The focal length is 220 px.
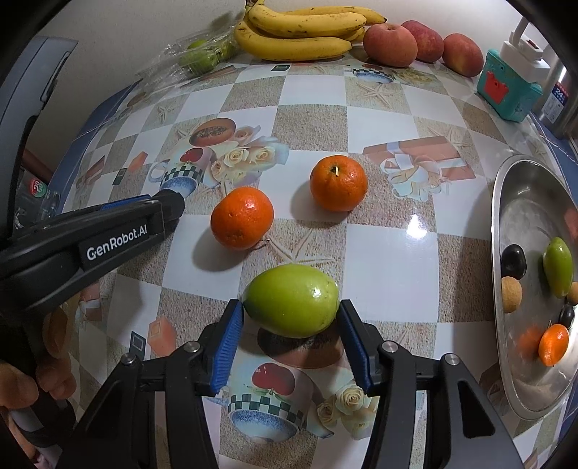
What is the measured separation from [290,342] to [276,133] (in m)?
0.168

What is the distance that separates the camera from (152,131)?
0.720 ft

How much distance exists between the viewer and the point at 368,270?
132 millimetres

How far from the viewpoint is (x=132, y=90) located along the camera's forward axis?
31.5 centimetres

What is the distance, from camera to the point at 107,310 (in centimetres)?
15.5

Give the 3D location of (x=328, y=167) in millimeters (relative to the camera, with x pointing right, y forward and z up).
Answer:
(25, 125, 48)

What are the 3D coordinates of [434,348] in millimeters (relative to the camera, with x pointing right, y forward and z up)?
(94, 109, -65)

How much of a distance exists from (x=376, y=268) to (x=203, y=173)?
0.158 metres

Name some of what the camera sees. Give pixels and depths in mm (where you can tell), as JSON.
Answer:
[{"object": "tray", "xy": [523, 201]}, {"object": "shiny green fruit", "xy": [290, 299], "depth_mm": 99}]

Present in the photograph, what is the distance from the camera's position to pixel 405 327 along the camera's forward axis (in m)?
0.117

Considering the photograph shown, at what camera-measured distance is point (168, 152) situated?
198mm

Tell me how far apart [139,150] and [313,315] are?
27.5cm

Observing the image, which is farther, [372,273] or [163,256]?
[163,256]

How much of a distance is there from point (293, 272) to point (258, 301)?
0.022 metres

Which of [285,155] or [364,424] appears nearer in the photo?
[364,424]

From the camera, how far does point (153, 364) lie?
0.064 m

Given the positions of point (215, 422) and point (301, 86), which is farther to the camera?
point (301, 86)

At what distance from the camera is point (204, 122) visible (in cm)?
20.1
